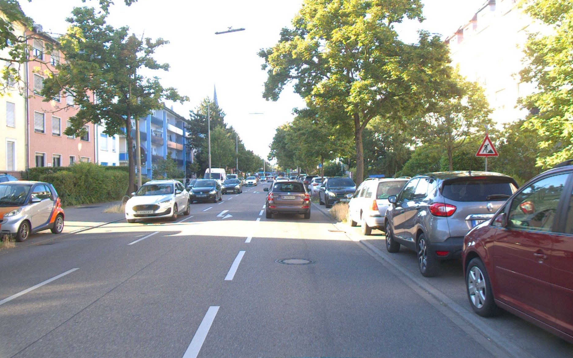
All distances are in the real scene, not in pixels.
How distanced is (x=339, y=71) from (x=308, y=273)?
10740 mm

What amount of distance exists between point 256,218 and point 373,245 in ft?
27.9

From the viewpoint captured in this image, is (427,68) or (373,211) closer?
(373,211)

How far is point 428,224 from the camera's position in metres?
7.45

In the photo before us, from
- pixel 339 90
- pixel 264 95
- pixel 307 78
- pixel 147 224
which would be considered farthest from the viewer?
pixel 307 78

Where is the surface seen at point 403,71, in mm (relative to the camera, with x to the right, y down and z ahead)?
(4034, -3532, 16986)

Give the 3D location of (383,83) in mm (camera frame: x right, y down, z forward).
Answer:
(3231, -3048, 16526)

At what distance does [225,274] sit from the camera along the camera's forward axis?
796 centimetres

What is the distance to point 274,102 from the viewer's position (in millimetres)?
20044

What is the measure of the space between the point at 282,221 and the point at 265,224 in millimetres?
1335

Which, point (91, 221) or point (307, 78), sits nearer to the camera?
point (91, 221)

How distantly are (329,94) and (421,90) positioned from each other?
4638 mm

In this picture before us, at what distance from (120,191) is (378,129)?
803 inches

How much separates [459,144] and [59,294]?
27.5 metres

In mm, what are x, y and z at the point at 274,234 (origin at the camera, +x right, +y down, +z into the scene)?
(-348, 1468, 13733)

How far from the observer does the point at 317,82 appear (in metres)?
19.5

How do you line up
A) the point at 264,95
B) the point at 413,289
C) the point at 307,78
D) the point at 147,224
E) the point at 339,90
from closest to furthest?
1. the point at 413,289
2. the point at 339,90
3. the point at 147,224
4. the point at 264,95
5. the point at 307,78

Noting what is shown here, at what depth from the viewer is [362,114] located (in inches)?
721

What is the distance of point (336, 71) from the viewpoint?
57.0 feet

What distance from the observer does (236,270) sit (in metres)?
8.29

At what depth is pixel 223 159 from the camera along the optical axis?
61709 mm

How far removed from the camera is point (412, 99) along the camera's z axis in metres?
21.6

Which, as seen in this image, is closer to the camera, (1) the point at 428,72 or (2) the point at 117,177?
(1) the point at 428,72
